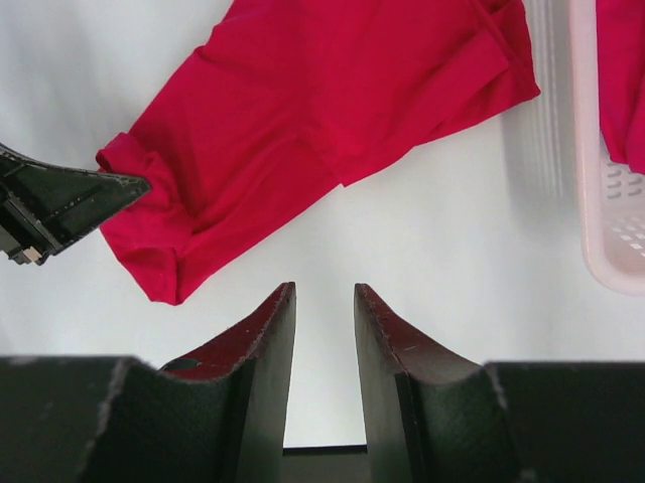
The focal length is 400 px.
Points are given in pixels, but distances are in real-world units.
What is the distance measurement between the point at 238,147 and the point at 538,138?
268mm

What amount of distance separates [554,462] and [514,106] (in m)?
0.36

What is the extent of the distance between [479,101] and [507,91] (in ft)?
0.07

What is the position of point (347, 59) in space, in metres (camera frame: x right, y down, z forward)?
(0.017, -0.158, 0.336)

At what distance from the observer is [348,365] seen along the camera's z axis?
0.43 metres

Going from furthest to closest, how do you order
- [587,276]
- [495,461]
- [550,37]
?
[587,276] > [550,37] > [495,461]

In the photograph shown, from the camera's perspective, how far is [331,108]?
342mm

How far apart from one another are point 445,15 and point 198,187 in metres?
0.27

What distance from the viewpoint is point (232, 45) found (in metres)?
0.34

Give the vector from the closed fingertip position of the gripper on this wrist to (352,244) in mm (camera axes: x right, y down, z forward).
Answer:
(26, -17, 243)

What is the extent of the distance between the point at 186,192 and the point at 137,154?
0.185 ft

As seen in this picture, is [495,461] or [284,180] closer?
[495,461]

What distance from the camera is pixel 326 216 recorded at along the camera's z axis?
1.278ft

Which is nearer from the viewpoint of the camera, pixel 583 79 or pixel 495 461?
pixel 495 461

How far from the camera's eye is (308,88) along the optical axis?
0.34 metres

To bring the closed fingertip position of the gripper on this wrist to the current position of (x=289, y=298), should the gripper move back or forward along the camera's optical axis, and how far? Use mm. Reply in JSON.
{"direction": "back", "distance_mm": 25}

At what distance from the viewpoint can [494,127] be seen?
34.3 cm

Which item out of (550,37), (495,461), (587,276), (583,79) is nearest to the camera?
(495,461)

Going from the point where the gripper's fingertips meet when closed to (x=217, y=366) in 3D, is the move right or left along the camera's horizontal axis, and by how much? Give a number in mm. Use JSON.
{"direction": "left", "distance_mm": 18}

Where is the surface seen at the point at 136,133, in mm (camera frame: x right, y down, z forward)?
(-186, -109, 382)

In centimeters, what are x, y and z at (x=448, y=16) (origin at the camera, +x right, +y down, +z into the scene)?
(9.9, -18.5, 31.6)

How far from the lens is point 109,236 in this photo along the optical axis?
1.351 feet

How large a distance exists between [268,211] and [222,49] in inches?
5.92

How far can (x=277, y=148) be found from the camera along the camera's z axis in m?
0.36

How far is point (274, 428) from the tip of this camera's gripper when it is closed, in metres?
0.06

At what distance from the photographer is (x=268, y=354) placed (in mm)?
84
